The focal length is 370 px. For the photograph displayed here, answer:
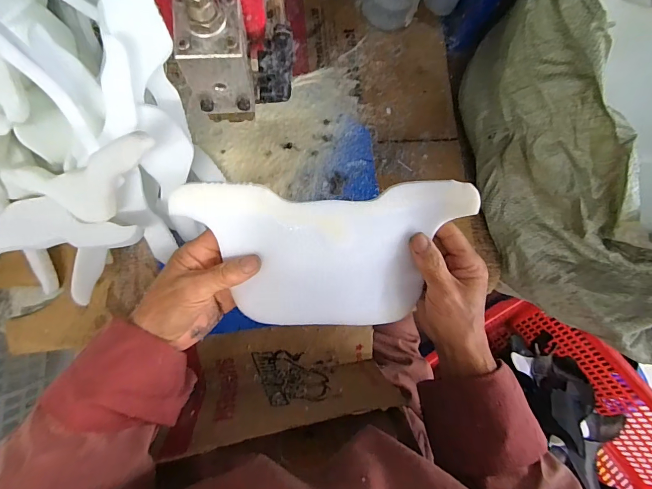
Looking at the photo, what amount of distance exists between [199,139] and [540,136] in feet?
1.372

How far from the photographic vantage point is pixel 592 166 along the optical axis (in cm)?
41.4

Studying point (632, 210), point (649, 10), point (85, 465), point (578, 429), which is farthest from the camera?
point (578, 429)

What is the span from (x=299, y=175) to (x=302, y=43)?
20.1 cm

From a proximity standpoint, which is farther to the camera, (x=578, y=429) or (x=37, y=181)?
(x=578, y=429)

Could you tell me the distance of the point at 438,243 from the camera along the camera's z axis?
35.8 cm

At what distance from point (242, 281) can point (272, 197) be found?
0.080 metres

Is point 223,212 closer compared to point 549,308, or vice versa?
point 223,212

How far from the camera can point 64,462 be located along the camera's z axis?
281 millimetres

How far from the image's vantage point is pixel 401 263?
0.353 metres

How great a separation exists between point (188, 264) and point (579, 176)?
0.426 m

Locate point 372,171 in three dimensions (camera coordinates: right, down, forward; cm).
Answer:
(6.6, -10.3, 51.7)

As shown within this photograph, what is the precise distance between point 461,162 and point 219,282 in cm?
39.6

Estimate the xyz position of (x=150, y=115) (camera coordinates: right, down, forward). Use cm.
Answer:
(-18.0, -13.3, 37.9)

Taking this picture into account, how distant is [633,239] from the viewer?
0.408m

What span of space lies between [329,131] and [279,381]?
35.3 cm

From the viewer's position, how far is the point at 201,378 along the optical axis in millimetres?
498

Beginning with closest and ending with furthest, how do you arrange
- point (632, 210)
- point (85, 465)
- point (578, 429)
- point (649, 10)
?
point (85, 465), point (632, 210), point (649, 10), point (578, 429)

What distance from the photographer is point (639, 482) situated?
2.886 feet

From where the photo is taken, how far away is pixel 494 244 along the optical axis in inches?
21.02

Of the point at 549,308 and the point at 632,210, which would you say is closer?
the point at 632,210

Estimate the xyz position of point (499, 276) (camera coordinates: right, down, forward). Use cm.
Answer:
(25.6, 4.7, 54.3)

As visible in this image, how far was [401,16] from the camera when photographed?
1.693 feet
